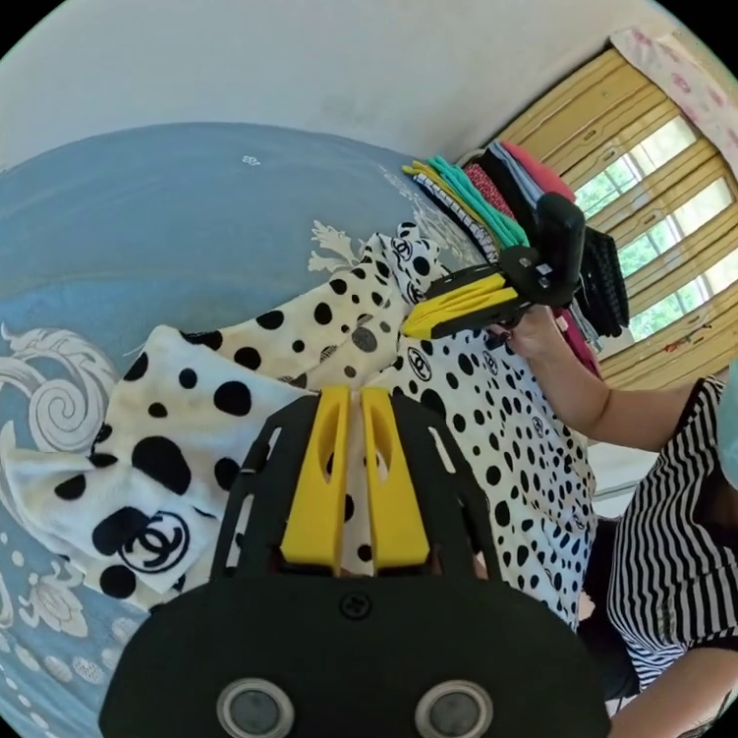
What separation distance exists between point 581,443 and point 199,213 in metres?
0.934

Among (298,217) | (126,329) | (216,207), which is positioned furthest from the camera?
(298,217)

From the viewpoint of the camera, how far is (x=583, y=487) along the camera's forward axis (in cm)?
48.3

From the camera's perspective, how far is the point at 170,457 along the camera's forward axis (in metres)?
0.119

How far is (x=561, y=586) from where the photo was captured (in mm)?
320

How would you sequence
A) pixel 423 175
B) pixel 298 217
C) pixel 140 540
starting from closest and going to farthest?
pixel 140 540 → pixel 298 217 → pixel 423 175

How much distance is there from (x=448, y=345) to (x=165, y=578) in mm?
396

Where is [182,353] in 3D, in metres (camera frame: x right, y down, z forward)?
(-0.116, -0.012, 0.148)

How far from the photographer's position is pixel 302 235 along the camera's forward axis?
1.045 ft

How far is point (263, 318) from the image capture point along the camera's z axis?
220 mm

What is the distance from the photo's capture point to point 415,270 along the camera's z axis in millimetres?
415

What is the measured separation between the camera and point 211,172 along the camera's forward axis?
10.89 inches

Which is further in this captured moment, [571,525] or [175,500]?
[571,525]

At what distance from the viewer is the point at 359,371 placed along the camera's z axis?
271 millimetres

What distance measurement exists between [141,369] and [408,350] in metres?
0.269

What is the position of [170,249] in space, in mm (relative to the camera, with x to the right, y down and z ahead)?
(-181, -116, 203)

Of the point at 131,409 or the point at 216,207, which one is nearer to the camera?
the point at 131,409

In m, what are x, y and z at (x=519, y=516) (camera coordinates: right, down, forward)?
(0.218, 0.203, 0.322)

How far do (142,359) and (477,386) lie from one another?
0.389 meters

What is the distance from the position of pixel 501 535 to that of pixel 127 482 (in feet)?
1.272

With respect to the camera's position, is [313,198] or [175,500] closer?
[175,500]

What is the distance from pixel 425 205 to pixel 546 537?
82.0cm

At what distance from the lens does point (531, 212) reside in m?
1.027
